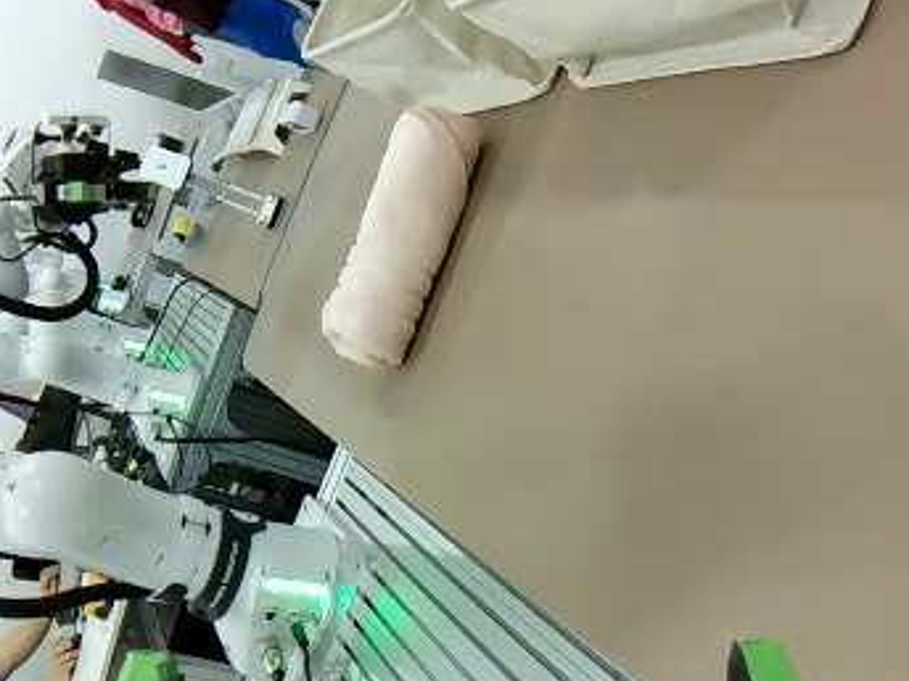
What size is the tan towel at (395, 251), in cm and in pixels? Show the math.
True size: about 21.3 cm
Edge pixels: (353, 361), (448, 114)
Size in pixels = sqrt((448 - 353)^2 + (361 - 114)^2) = 265 px
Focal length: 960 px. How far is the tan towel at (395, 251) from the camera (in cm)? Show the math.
Distance = focal length * true size / size in pixels = 960 * 21.3 / 265 = 77.2 cm
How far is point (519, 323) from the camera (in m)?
0.640
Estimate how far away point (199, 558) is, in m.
1.019
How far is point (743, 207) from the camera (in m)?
0.479
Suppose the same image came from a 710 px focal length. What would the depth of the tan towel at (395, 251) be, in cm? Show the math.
Distance = focal length * true size / size in pixels = 710 * 21.3 / 265 = 57.1 cm
